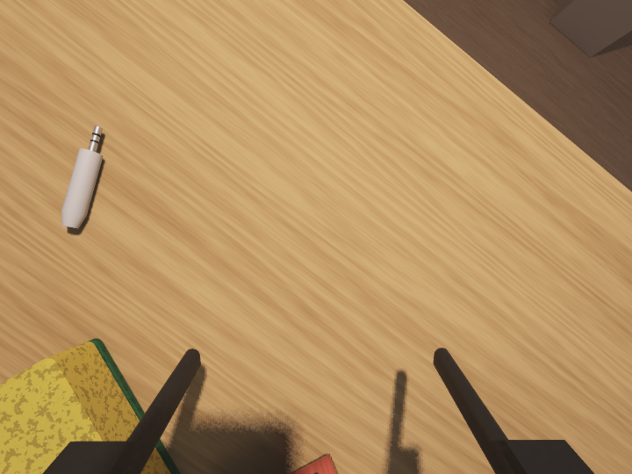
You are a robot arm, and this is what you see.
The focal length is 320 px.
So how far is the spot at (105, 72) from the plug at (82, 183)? ~6.3 cm
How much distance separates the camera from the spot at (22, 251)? ~15.5 cm
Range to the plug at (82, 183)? ~15.3 cm
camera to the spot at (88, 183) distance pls ~15.5 cm
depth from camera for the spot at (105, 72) ~16.9 cm
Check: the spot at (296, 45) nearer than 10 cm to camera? no
